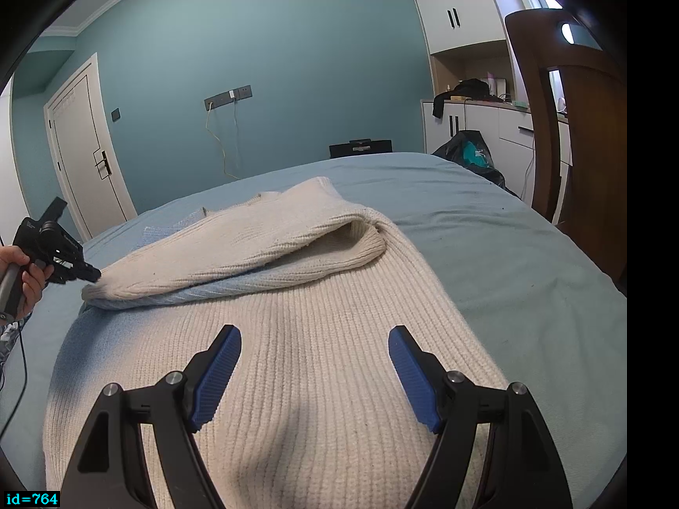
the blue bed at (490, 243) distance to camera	236 millimeters
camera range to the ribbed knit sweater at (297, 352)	147 millimeters
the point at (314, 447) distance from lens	94 millimeters
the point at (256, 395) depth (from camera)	121 millimeters
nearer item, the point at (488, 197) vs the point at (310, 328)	the point at (310, 328)
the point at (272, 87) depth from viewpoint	1214 millimeters
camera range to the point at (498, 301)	164 millimeters
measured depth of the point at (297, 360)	143 millimeters
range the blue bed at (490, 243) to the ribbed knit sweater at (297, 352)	255 millimeters
